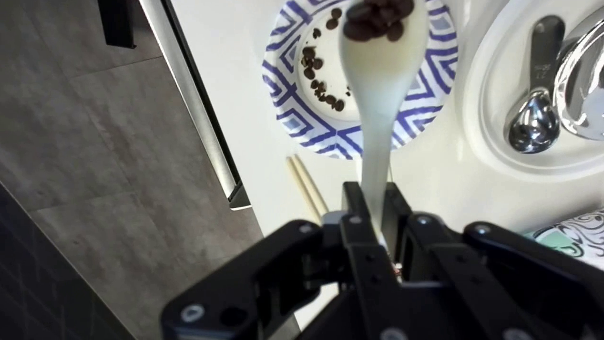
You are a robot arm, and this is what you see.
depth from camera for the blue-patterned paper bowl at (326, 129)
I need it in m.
0.307 metres.
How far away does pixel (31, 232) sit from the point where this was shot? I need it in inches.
61.9 inches.
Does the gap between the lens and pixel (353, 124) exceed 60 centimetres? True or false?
False.
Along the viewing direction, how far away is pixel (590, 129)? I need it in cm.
31.9 centimetres.
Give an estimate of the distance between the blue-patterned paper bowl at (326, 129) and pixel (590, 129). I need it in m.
0.244 metres.
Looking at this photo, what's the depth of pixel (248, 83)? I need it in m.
0.304 metres.
